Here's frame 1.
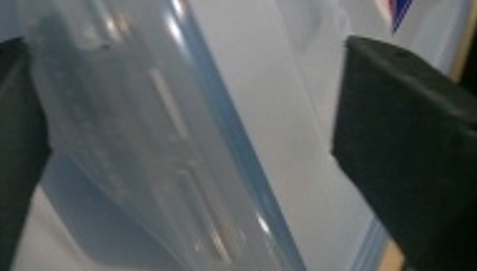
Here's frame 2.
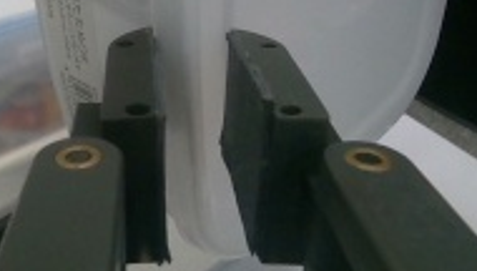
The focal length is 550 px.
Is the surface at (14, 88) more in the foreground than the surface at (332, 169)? no
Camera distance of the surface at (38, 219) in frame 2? 0.062m
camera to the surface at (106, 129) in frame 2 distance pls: 0.081m
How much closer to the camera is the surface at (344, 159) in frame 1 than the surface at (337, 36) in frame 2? 0.074m
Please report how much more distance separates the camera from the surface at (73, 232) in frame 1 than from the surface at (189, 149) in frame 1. 0.046m
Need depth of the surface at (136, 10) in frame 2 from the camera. 0.138m
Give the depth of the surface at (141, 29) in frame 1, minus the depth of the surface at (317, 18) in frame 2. -0.097m
